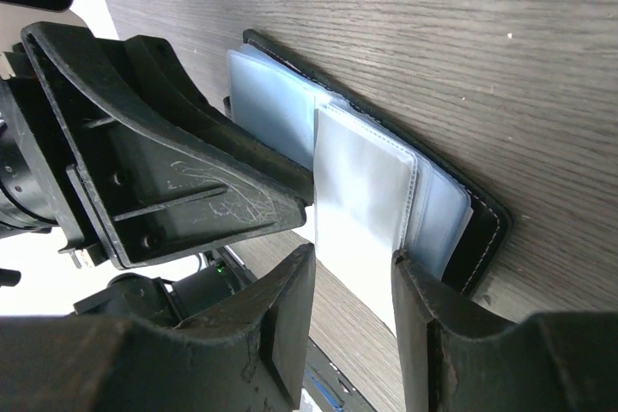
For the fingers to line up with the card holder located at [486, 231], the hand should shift 4.2 centimetres right.
